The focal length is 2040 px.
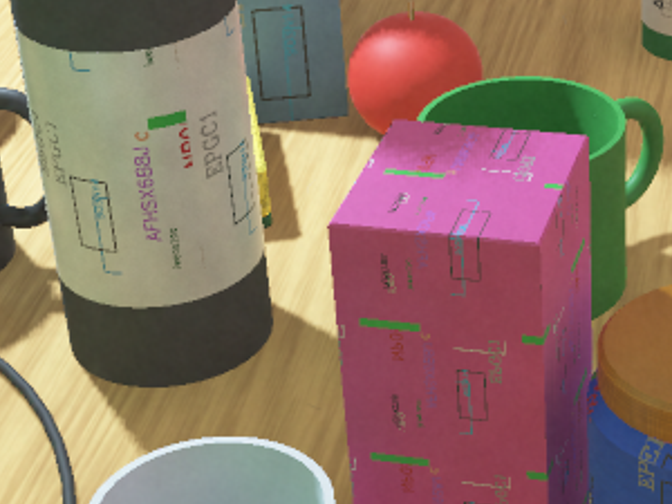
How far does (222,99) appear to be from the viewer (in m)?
0.820

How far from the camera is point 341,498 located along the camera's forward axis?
0.793 m

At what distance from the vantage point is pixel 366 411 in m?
0.637

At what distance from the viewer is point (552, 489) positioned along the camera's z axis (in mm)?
638

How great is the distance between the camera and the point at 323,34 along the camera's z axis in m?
1.045

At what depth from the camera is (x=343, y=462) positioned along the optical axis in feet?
2.666

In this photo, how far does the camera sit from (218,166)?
830 mm

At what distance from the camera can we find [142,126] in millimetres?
806
